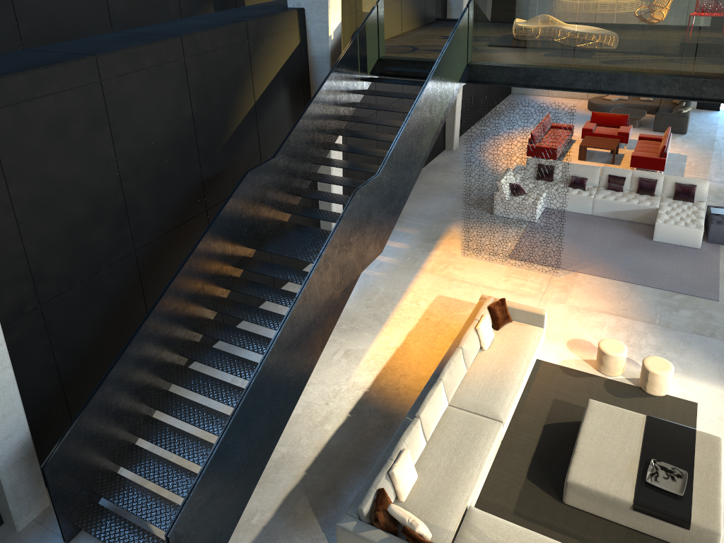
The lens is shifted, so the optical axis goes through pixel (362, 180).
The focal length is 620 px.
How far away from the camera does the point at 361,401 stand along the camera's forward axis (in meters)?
8.65

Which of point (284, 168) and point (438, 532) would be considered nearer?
point (438, 532)

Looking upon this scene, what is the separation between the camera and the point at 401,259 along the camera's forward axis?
40.3ft

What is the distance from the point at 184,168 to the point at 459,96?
10480 mm

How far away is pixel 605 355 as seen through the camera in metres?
8.83

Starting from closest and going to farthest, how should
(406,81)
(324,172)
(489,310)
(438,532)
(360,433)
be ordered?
(438,532), (360,433), (489,310), (406,81), (324,172)

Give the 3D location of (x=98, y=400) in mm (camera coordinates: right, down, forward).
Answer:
(-2916, 2432, 6868)

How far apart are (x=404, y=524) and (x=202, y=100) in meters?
5.97

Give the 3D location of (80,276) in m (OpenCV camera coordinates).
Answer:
(-3.39, 1.15, 7.47)

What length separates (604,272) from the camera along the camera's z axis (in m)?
11.5

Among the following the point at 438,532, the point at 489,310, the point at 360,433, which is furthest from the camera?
the point at 489,310

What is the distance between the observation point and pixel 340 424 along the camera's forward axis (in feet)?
27.1

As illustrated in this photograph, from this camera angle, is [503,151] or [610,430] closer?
[610,430]

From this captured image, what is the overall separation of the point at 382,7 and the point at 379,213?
4682 mm

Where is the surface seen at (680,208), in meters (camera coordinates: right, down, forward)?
(6.64, 0.57, 12.94)

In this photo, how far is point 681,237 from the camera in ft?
40.2

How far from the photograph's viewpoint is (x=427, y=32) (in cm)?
1431

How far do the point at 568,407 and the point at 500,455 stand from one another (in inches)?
52.4

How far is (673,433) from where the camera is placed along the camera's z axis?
7363 mm

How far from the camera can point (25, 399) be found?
706 centimetres

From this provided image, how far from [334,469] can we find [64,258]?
13.4 feet

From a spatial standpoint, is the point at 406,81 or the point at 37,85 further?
the point at 406,81

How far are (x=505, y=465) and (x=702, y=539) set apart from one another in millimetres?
2113
